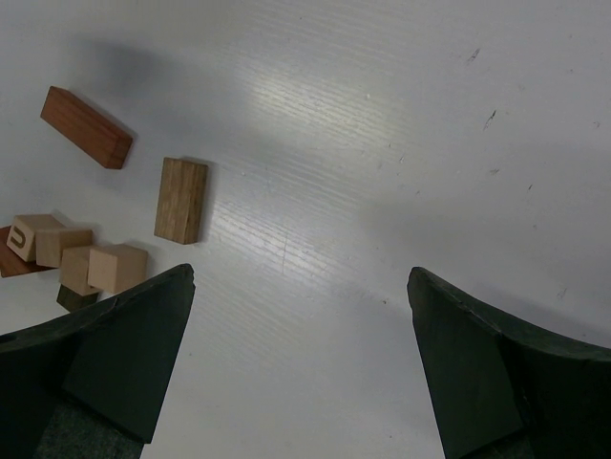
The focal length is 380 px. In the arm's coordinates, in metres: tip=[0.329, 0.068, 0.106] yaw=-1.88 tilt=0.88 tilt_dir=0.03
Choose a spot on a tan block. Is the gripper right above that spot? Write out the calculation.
Tan block: pixel (22, 236)
Spot straight below the gripper: (361, 249)
Gap right in the image ≈ -0.285 m
Gap up in the image ≈ 0.000 m
Image right, in the arm's axes = (cos(yaw), sin(yaw)) = (cos(-1.88), sin(-1.88)) = (-0.304, -0.953)
Image up, in the arm's axes = (-sin(yaw), cos(yaw)) = (0.953, -0.304)
Move = gap right × image right + gap up × image up = -0.285 × (-0.304, -0.953) + 0.000 × (0.953, -0.304) = (0.087, 0.272) m
Target = tip + move = (0.329, 0.068) + (0.087, 0.272) = (0.416, 0.340) m
Distance to move = √(0.087² + 0.272²) = 0.286 m
Lined up (within 0.02 m)? 0.286 ≥ 0.02, so no
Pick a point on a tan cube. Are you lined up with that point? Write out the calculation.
Tan cube: pixel (117, 267)
Spot straight below the gripper: (361, 249)
Gap right in the image ≈ -0.178 m
Gap up in the image ≈ -0.019 m
Image right, in the arm's axes = (cos(yaw), sin(yaw)) = (cos(-1.88), sin(-1.88)) = (-0.304, -0.953)
Image up, in the arm's axes = (-sin(yaw), cos(yaw)) = (0.953, -0.304)
Move = gap right × image right + gap up × image up = -0.178 × (-0.304, -0.953) + (-0.019) × (0.953, -0.304) = (0.036, 0.175) m
Target = tip + move = (0.329, 0.068) + (0.036, 0.175) = (0.365, 0.243) m
Distance to move = √(0.036² + 0.175²) = 0.179 m
Lined up (within 0.02 m)? 0.179 ≥ 0.02, so no
